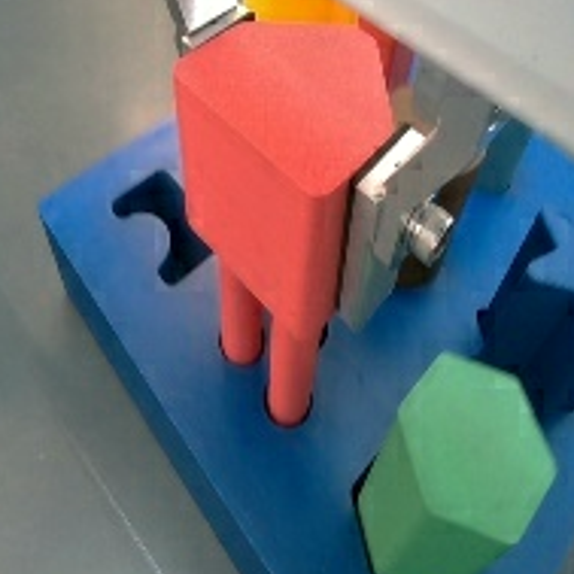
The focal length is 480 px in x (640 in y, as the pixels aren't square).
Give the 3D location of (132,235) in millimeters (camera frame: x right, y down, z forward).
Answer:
(-71, -18, 215)

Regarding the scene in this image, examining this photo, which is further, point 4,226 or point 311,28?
point 4,226

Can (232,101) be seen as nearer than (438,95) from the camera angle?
No

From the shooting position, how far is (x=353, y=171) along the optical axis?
110 millimetres

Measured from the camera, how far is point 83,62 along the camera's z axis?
35.9 cm

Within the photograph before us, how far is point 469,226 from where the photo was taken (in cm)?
23.4

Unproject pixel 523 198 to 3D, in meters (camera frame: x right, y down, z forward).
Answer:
(0.120, -0.033, 0.245)

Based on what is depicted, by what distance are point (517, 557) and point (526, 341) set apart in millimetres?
56

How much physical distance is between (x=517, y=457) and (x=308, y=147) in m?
0.080

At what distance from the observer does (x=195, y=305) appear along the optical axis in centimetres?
20.0

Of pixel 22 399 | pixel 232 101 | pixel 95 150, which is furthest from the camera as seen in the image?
pixel 95 150

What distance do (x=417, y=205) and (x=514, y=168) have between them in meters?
0.164

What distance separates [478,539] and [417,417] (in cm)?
2.6

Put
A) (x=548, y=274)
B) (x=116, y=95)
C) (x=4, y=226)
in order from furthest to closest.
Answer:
(x=116, y=95), (x=4, y=226), (x=548, y=274)

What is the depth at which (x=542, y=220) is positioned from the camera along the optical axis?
0.551 ft

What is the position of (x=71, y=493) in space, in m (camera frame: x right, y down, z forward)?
(-0.098, 0.070, 0.208)

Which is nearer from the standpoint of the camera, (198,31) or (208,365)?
(198,31)

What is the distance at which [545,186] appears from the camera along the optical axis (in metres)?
0.251

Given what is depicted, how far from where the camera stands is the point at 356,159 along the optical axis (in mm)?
112

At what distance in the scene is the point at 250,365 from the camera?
188 millimetres

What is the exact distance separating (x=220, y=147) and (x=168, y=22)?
31.0 centimetres

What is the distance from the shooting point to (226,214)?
13.5 centimetres

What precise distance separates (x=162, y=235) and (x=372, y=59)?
119 millimetres
